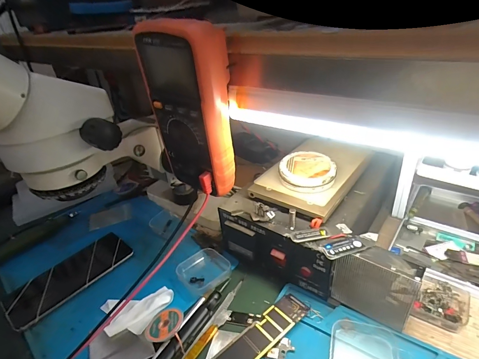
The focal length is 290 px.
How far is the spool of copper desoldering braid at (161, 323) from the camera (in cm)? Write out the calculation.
Edge pixels: (178, 309), (151, 342)
Physical size ≈ 4.9 cm
Size in pixels = √((178 − 151)² + (342 − 309)²) = 43 px
Depth = focal length × physical size / size in pixels = 290 × 4.9 / 43 = 33.0 cm
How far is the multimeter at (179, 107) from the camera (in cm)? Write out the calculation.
Edge pixels: (188, 18), (213, 196)
Physical size ≈ 18.5 cm
Size in pixels = √((213 − 188)² + (196 − 18)²) = 180 px
Depth = focal length × physical size / size in pixels = 290 × 18.5 / 180 = 29.8 cm
